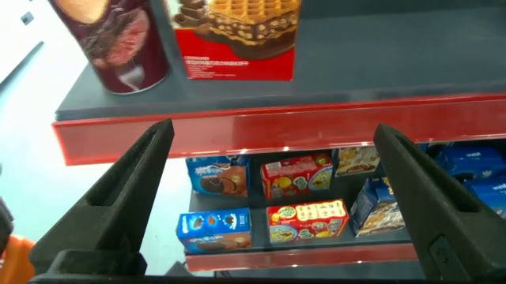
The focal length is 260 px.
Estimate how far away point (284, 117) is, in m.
0.205
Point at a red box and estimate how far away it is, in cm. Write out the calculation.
Position in the image: (296, 176)
Endpoints: (262, 181), (331, 169)
Size in pixels = sqrt((331 - 262)**2 + (181 - 169)**2) = 70 px
Actual size ~ 14.1 cm
Depth = focal length * actual size / size in pixels = 260 * 14.1 / 70 = 52.4 cm
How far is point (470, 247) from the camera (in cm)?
7.1
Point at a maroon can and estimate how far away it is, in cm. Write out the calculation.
Position in the image: (111, 26)
Endpoints: (83, 49), (156, 26)
Size in pixels = sqrt((156 - 83)**2 + (49 - 26)**2) = 77 px
Actual size ~ 5.6 cm
Depth = focal length * actual size / size in pixels = 260 * 5.6 / 77 = 18.9 cm
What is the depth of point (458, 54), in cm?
23.8
